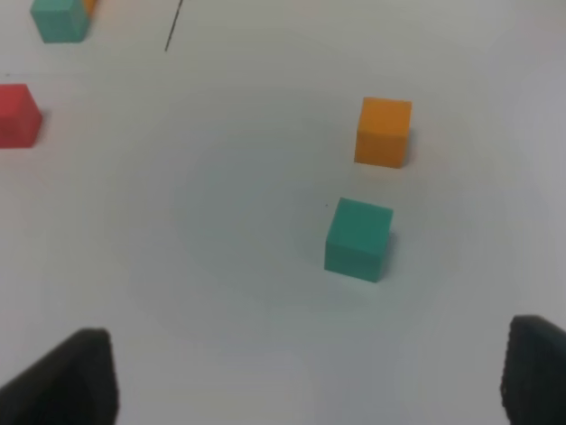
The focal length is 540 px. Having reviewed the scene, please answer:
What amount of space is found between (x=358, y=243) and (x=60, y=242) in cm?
23.4

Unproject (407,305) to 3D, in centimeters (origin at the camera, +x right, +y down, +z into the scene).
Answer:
(8.8, 6.6, 38.6)

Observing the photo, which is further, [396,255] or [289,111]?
[289,111]

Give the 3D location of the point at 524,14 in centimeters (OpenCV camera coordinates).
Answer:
(26.0, -21.3, 59.4)

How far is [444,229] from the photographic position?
42.5cm

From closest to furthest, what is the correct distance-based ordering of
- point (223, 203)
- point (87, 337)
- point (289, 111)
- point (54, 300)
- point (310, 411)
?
point (87, 337), point (310, 411), point (54, 300), point (223, 203), point (289, 111)

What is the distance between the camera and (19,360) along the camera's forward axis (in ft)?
1.215

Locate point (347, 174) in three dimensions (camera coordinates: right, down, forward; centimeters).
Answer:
(5.5, -3.2, 46.3)

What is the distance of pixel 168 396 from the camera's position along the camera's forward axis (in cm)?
35.2

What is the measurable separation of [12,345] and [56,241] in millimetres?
87

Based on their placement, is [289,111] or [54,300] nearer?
[54,300]

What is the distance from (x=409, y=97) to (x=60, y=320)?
35.9 centimetres

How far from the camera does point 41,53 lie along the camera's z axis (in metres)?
0.580

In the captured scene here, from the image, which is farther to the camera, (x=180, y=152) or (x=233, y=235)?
(x=180, y=152)

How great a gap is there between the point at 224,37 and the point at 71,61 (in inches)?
6.32

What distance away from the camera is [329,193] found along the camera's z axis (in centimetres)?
45.2

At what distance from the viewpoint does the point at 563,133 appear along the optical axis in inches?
19.00

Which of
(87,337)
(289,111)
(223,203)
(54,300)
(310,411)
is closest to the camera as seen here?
(87,337)

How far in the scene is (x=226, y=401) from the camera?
1.143 ft

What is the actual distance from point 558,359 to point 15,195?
45.7 centimetres

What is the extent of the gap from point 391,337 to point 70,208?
0.276m

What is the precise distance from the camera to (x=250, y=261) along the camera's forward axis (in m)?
0.413

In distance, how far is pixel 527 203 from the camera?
437 mm
